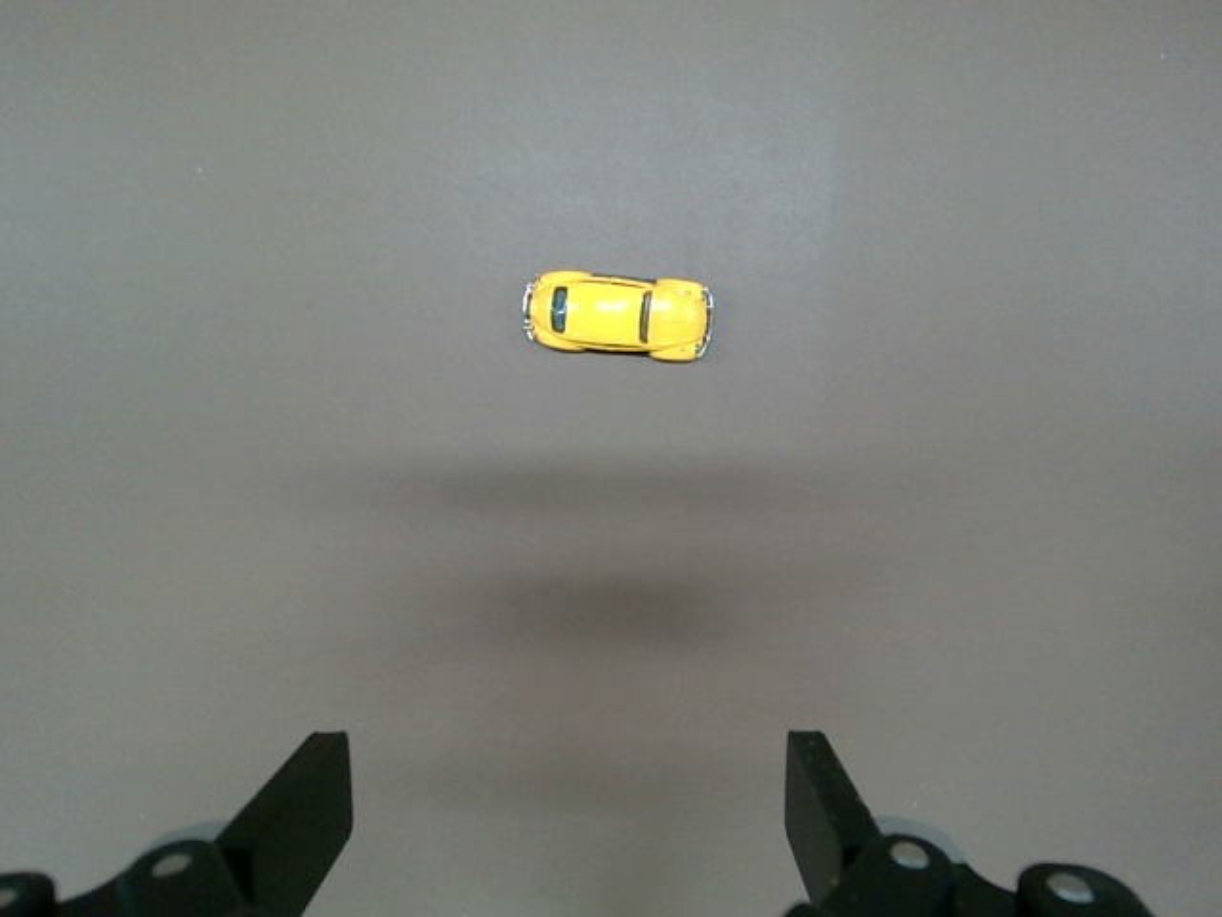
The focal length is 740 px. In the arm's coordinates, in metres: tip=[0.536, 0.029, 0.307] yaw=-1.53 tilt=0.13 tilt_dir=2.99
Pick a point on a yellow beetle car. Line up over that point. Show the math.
Yellow beetle car: pixel (575, 310)
Going straight down, the gripper lands at: (613, 456)
Gap right in the picture ≈ -0.019 m
Gap up in the picture ≈ 0.092 m
Picture right, in the arm's axes = (cos(yaw), sin(yaw)) = (cos(-1.53), sin(-1.53)) = (0.041, -0.999)
Picture up, in the arm's axes = (-sin(yaw), cos(yaw)) = (0.999, 0.041)
Move = gap right · picture right + gap up · picture up = -0.019 · (0.041, -0.999) + 0.092 · (0.999, 0.041) = (0.091, 0.023) m
New position = tip + move = (0.536, 0.029) + (0.091, 0.023) = (0.627, 0.052) m
Distance to move = √(0.091² + 0.023²) = 0.094 m
Lined up before moving (within 0.02 m)? 0.094 ≥ 0.02, so no
